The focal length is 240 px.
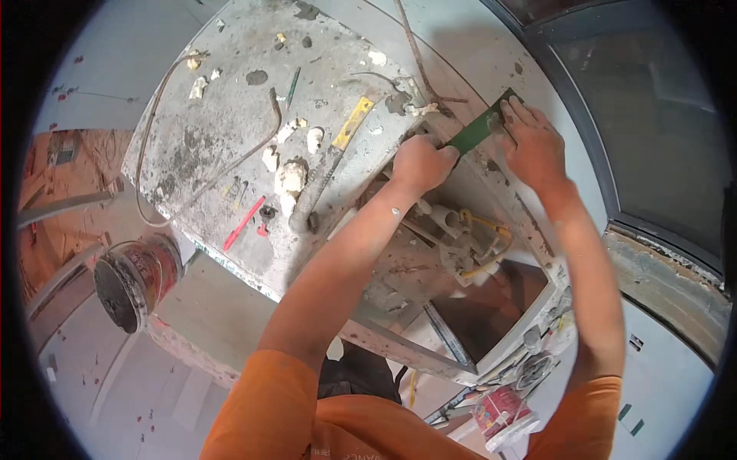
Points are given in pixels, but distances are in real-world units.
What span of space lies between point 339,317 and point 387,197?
0.169 metres

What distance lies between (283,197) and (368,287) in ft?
3.280

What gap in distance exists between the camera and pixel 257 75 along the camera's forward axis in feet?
1.048

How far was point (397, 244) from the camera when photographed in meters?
1.147

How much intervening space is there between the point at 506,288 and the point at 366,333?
3.744 ft

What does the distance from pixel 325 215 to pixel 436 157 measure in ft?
0.770

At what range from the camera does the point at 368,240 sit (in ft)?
0.966

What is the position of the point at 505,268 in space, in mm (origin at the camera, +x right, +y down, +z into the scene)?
(788, 177, 1301)

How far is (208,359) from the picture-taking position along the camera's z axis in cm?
126.3

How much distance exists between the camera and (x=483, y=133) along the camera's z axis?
0.338m

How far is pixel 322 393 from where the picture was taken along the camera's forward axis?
1.720 ft

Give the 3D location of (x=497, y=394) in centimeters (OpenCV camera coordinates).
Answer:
(49.6, 64.8, 73.4)

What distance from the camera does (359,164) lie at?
1.402ft

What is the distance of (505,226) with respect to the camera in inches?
30.92

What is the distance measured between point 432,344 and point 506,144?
1.341m

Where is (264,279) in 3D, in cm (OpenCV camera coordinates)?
(-24.3, 8.5, 45.5)

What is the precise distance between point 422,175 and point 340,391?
576 millimetres

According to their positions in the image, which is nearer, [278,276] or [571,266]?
[571,266]

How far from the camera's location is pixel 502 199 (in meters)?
0.512
